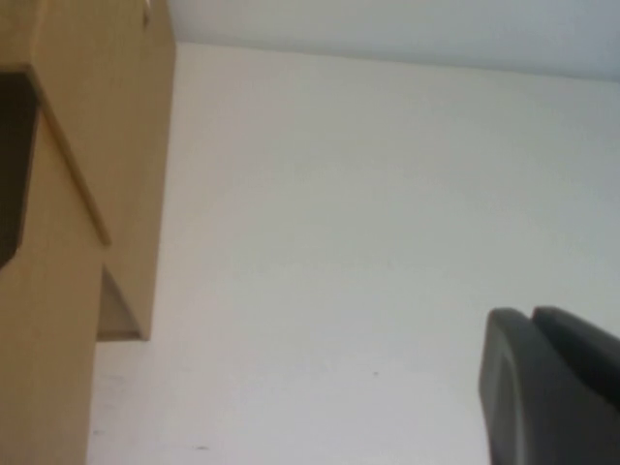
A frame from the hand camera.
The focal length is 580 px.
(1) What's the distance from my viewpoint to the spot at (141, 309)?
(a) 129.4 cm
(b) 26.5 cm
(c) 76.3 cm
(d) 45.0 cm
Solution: d
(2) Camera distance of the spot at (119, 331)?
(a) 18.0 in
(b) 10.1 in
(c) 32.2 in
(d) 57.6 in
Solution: a
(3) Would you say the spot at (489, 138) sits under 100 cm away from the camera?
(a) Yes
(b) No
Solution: a
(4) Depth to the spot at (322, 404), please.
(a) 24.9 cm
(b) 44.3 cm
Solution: b
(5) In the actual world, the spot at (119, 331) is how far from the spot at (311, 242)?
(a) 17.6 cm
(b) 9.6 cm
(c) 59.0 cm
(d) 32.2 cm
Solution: a
